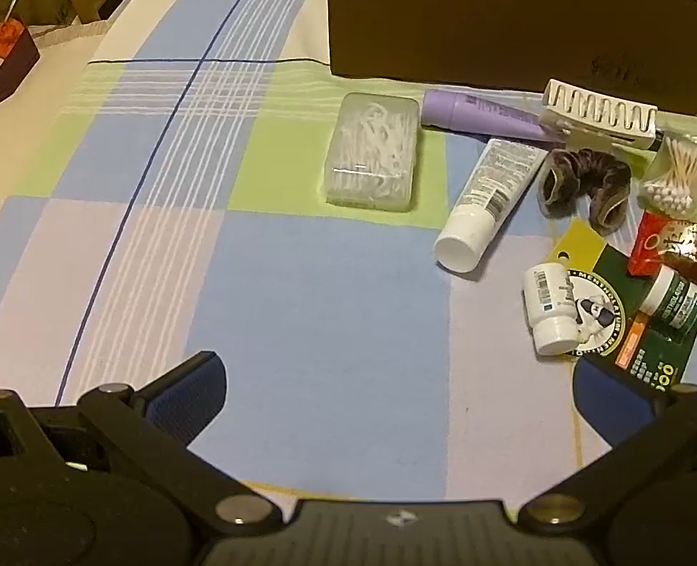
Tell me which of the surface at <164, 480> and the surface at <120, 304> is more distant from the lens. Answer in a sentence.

The surface at <120, 304> is more distant.

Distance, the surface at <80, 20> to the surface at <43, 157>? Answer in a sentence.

The distance is about 35.6 inches.

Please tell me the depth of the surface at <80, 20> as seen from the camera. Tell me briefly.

Estimated at 40.3 inches.

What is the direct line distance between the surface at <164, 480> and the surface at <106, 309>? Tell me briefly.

About 10.4 inches, straight-line.

